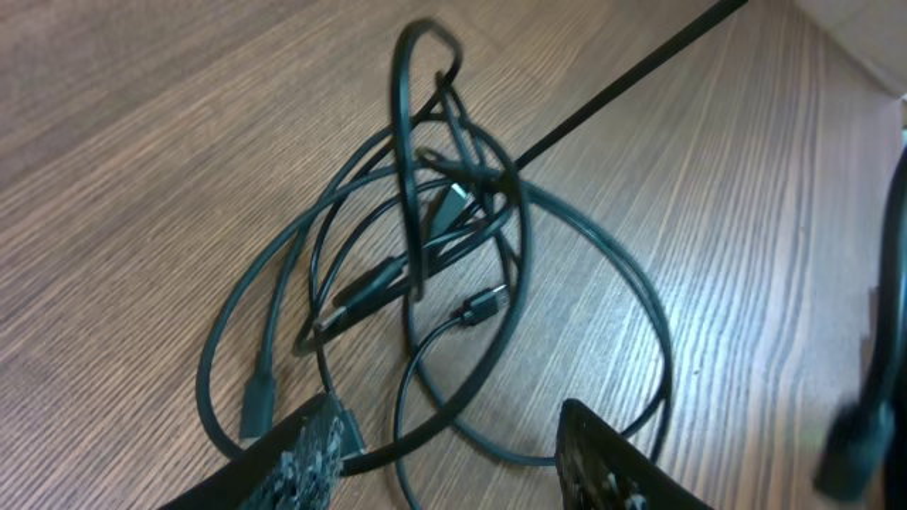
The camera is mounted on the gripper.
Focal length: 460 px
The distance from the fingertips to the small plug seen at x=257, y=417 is 4.7 in.
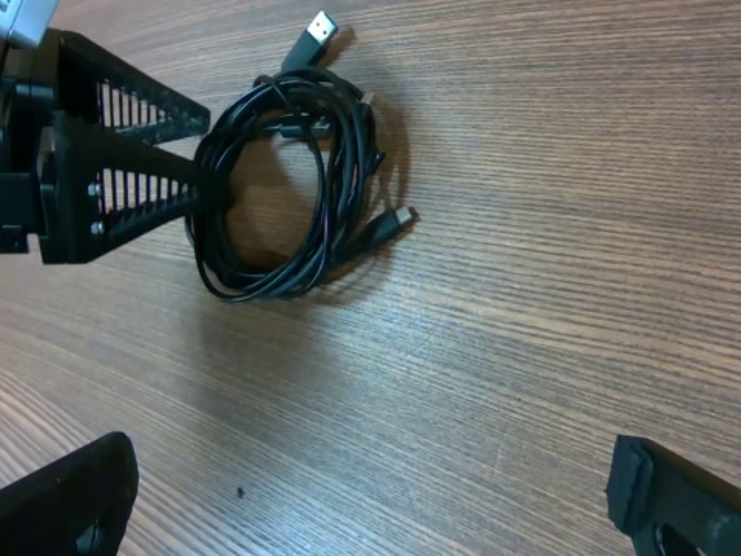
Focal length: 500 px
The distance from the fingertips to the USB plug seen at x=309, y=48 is 9.3 in.
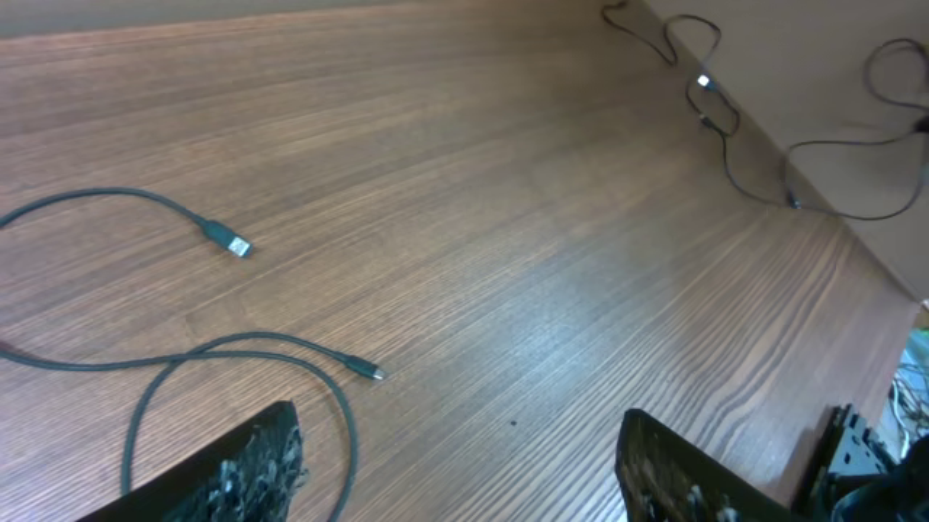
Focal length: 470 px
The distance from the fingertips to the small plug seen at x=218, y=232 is 13.2 in.
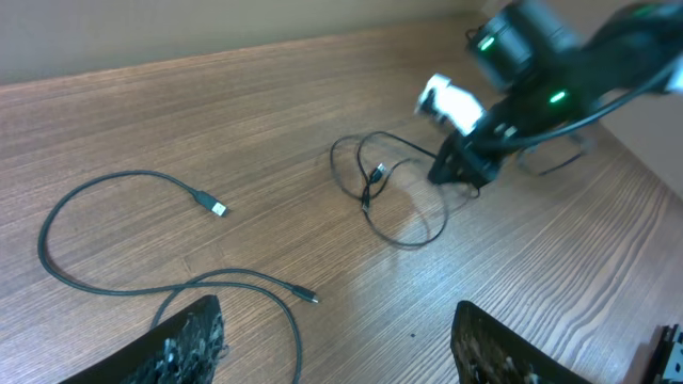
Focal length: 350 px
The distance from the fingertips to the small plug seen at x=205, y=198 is 13.2 in.
